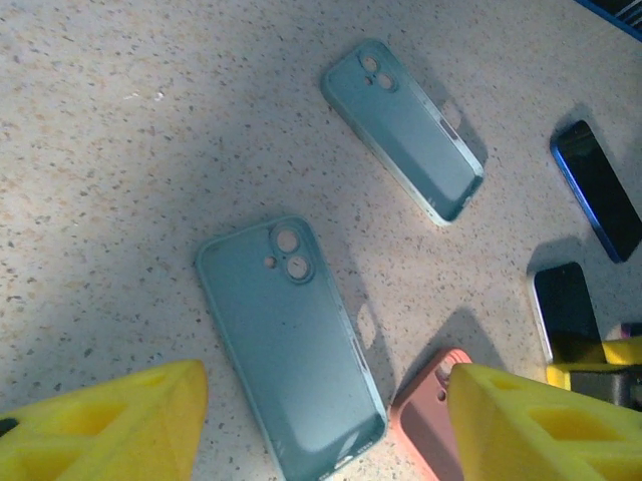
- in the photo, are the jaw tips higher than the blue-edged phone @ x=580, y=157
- No
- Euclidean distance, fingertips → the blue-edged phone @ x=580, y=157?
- 16.6 inches
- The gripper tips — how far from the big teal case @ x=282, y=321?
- 5.6 inches
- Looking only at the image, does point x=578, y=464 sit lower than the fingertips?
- Yes
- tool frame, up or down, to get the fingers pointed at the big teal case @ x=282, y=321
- Down
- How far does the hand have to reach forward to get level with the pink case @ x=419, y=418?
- 4.3 inches
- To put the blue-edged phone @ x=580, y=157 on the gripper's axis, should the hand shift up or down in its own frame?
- Down
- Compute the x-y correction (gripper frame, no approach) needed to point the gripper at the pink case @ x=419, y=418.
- Right by 2.5 inches and down by 5.9 inches
